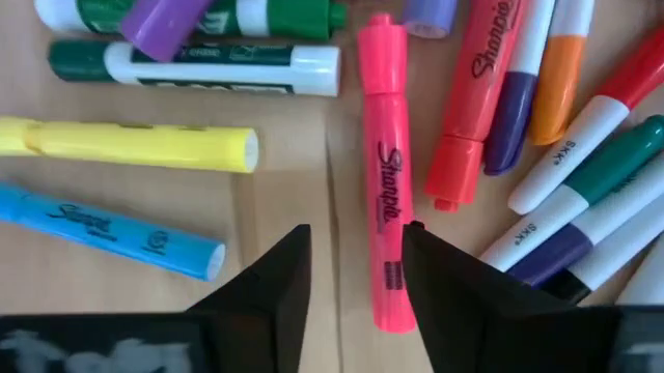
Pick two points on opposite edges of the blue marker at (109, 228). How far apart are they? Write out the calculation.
Actual size ≈ 1.6 cm
Edges: (104, 249), (114, 213)
Size in pixels = sqrt((114 - 104)^2 + (249 - 213)^2) = 37 px
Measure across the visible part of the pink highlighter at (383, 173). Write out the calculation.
Actual size ≈ 1.6 cm
Edges: (366, 174), (410, 172)
Size in pixels = sqrt((410 - 366)^2 + (174 - 172)^2) = 44 px
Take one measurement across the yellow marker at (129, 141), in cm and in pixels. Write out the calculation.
Actual size ≈ 1.5 cm
Edges: (128, 163), (130, 126)
Size in pixels = sqrt((130 - 128)^2 + (163 - 126)^2) = 37 px
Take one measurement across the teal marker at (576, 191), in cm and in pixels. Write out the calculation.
Actual size ≈ 1.3 cm
Edges: (565, 179), (588, 206)
Size in pixels = sqrt((588 - 565)^2 + (206 - 179)^2) = 35 px
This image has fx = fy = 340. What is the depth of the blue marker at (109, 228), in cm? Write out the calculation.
Distance from the camera = focal length * actual size / size in pixels = 340 * 1.6 / 37 = 14.7 cm
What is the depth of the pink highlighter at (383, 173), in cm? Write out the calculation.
Distance from the camera = focal length * actual size / size in pixels = 340 * 1.6 / 44 = 12.4 cm
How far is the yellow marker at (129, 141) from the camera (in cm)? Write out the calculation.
Distance from the camera = focal length * actual size / size in pixels = 340 * 1.5 / 37 = 13.8 cm
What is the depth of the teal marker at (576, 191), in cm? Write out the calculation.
Distance from the camera = focal length * actual size / size in pixels = 340 * 1.3 / 35 = 12.6 cm
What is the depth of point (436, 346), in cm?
8.5
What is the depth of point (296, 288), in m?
0.077
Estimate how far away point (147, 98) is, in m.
0.152
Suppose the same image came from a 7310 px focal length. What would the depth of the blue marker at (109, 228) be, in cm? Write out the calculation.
Distance from the camera = focal length * actual size / size in pixels = 7310 * 1.6 / 37 = 316.1 cm
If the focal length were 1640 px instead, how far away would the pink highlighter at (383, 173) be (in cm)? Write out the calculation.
Distance from the camera = focal length * actual size / size in pixels = 1640 * 1.6 / 44 = 59.6 cm
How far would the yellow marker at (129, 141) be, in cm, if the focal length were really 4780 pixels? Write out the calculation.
Distance from the camera = focal length * actual size / size in pixels = 4780 * 1.5 / 37 = 193.8 cm
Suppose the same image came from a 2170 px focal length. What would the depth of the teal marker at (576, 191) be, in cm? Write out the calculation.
Distance from the camera = focal length * actual size / size in pixels = 2170 * 1.3 / 35 = 80.6 cm
